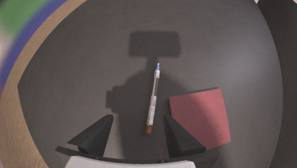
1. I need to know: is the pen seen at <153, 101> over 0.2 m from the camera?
No
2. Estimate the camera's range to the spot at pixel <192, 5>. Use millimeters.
257
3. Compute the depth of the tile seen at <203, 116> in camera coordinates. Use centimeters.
13.7
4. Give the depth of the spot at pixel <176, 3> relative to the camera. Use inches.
10.3
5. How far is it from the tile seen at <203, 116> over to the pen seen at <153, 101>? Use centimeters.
7.6
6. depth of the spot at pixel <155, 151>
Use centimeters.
13.4
